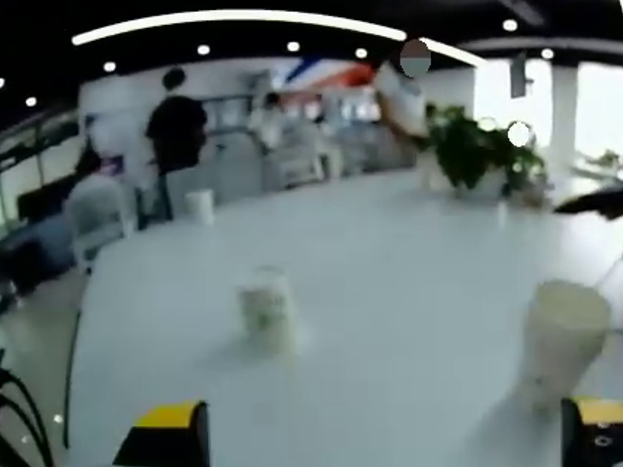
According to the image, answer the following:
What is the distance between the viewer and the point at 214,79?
4159mm

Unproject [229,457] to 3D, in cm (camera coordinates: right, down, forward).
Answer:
(-7.9, 17.8, 20.2)

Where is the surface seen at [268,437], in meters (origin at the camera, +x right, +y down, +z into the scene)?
(-0.045, 0.168, 0.220)

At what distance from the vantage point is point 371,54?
502.1 cm

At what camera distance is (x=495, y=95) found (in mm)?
4624

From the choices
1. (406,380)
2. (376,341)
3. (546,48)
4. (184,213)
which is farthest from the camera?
(546,48)

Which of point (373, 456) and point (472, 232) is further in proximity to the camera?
point (472, 232)

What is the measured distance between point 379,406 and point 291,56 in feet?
17.74

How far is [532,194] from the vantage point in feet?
2.45

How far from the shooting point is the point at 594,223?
2.030 feet

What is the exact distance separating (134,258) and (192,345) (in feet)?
1.58

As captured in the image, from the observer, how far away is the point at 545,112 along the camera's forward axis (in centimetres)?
389.4

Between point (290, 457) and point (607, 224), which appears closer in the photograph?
point (290, 457)

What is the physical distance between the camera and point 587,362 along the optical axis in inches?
5.38

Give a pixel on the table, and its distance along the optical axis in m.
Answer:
(376,351), 0.309 m

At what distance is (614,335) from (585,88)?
5.46m

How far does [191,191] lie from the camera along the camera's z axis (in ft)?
3.41

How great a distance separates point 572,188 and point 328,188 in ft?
3.69
